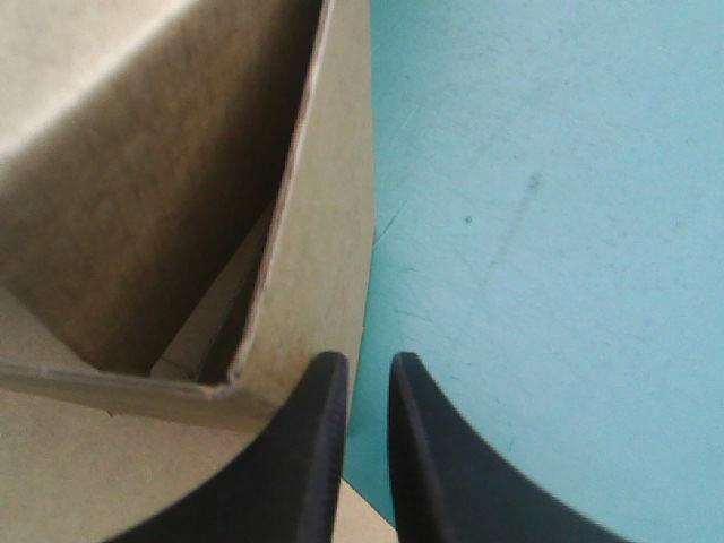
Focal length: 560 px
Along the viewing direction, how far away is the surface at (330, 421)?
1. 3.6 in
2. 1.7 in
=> 1
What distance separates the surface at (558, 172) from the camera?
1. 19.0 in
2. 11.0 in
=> 2
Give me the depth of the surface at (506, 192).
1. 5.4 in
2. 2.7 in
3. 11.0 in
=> 3
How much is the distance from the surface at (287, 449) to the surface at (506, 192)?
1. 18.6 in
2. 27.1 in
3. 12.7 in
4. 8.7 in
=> 4
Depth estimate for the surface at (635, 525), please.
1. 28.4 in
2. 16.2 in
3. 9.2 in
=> 3
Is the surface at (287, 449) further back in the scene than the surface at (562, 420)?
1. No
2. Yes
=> 1
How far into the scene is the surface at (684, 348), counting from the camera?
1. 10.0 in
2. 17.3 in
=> 1
